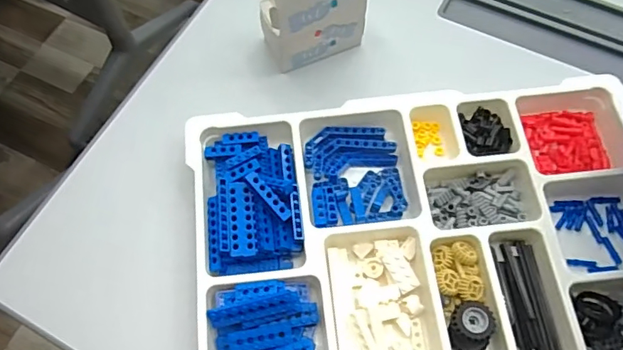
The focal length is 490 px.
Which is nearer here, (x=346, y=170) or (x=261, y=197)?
(x=261, y=197)

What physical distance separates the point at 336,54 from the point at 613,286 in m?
0.315

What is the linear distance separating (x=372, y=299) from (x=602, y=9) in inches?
14.26

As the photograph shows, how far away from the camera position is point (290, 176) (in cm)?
41.4

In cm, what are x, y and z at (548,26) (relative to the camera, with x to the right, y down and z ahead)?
(23.0, -14.3, 49.9)

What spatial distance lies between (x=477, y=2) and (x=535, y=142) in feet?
0.562

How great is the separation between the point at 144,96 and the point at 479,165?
0.310m

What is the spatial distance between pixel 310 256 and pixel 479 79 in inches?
9.88

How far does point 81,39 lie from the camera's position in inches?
54.13

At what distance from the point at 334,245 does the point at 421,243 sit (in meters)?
0.069

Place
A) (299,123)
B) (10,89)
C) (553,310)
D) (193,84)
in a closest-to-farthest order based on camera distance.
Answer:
1. (553,310)
2. (299,123)
3. (193,84)
4. (10,89)

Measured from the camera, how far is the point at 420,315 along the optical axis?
371 millimetres

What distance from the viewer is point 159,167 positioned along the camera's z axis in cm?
49.9

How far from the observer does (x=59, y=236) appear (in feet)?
1.430

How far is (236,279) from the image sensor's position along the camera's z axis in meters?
0.368

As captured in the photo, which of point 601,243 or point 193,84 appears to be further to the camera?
point 193,84

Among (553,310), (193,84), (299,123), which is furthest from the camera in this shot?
(193,84)

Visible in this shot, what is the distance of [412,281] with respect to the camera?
1.228 feet

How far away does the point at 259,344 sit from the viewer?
0.357 metres

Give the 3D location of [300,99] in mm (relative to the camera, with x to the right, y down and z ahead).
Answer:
(-12, -73, 484)

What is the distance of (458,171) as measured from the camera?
16.09 inches

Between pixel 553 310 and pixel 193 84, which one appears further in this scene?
pixel 193 84

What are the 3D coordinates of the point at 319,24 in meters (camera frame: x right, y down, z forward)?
(0.006, -0.133, 0.449)
